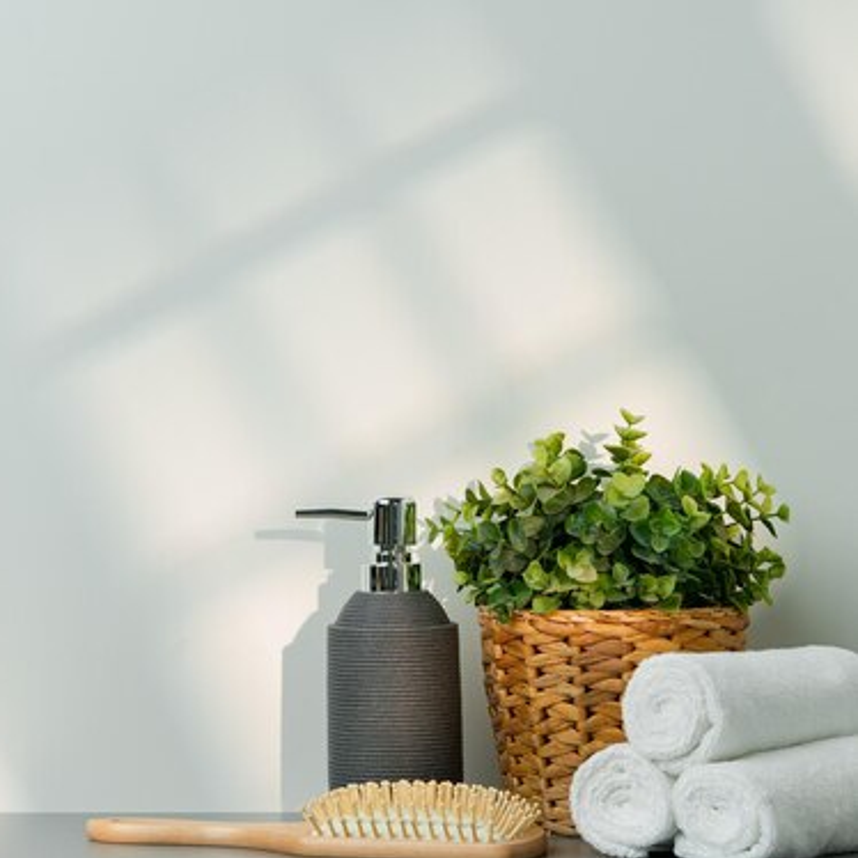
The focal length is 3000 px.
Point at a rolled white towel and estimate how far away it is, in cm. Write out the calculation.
Pixel: (622, 804)
Edge pixels: (597, 753), (648, 854)
Size in pixels = sqrt((648 - 597)^2 + (854 - 753)^2) = 113 px
True size: about 6.0 cm
Depth = focal length * true size / size in pixels = 3000 * 6.0 / 113 = 159.3 cm
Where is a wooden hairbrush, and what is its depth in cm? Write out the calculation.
Pixel: (365, 827)
Edge pixels: (86, 831), (535, 822)
Size in pixels = sqrt((535 - 86)^2 + (831 - 822)^2) = 449 px
True size: about 24.3 cm
Depth = focal length * true size / size in pixels = 3000 * 24.3 / 449 = 162.4 cm
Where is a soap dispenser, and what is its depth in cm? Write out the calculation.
Pixel: (393, 664)
Edge pixels: (384, 498), (398, 778)
Size in pixels = sqrt((398 - 384)^2 + (778 - 498)^2) = 280 px
True size: about 15.8 cm
Depth = focal length * true size / size in pixels = 3000 * 15.8 / 280 = 169.3 cm
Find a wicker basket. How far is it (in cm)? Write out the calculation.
Pixel: (576, 684)
Edge pixels: (498, 746), (730, 609)
Size in pixels = sqrt((730 - 498)^2 + (746 - 609)^2) = 269 px
True size: about 15.0 cm
Depth = focal length * true size / size in pixels = 3000 * 15.0 / 269 = 167.3 cm
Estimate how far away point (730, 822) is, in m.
1.56
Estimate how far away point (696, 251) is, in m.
1.82
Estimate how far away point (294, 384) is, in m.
1.82
